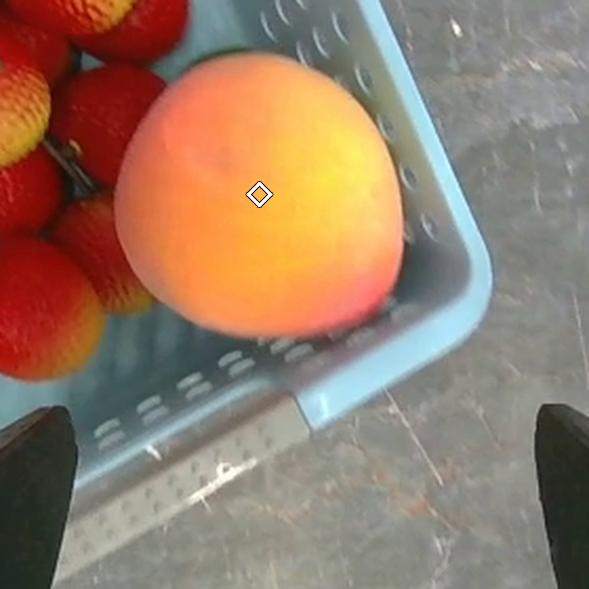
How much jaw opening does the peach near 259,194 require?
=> 73 mm
